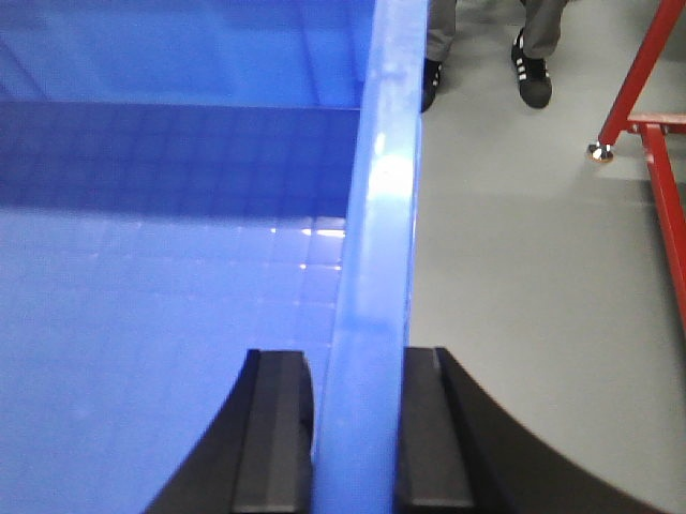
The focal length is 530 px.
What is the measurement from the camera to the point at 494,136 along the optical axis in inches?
65.42

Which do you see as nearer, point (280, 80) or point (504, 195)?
point (280, 80)

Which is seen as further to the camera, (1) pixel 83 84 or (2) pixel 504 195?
(2) pixel 504 195

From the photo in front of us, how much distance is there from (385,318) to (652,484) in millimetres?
1307

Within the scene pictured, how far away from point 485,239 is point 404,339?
54.92 inches

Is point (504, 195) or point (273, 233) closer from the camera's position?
point (273, 233)

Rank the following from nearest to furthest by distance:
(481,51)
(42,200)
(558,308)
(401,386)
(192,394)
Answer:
(401,386) < (192,394) < (42,200) < (558,308) < (481,51)

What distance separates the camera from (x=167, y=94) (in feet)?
1.084

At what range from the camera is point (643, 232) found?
1.429 meters

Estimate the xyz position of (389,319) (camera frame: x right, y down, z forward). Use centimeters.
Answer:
(0.9, 1.6, 10.0)

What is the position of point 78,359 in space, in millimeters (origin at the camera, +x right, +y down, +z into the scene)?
(-139, 64, 278)

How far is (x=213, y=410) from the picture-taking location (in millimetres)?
284

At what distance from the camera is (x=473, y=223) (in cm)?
147.9

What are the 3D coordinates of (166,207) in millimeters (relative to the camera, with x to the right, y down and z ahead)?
(-107, -18, 319)

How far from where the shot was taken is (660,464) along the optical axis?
1.130 m

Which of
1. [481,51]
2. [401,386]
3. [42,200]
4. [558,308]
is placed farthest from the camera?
[481,51]

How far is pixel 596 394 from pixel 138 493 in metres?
1.207

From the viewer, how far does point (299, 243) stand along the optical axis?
298mm

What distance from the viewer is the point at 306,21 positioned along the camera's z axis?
0.330 meters

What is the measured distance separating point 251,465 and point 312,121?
0.264m

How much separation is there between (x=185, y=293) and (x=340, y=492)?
220 millimetres

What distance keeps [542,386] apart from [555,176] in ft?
2.098

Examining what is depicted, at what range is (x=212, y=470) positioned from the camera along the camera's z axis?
0.079 m
